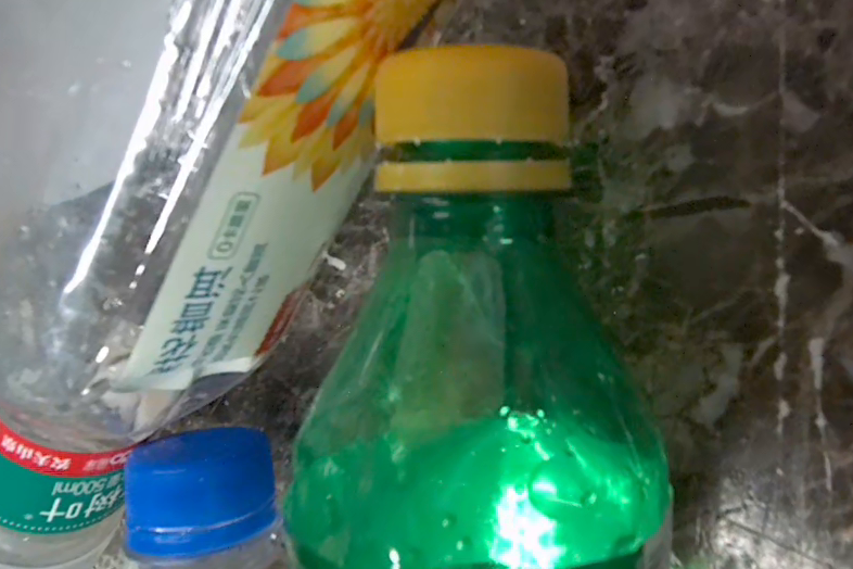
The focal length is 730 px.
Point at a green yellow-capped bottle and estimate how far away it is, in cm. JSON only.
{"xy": [479, 501], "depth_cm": 9.8}
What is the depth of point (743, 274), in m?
0.132
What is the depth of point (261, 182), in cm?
11.5
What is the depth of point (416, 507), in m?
0.099
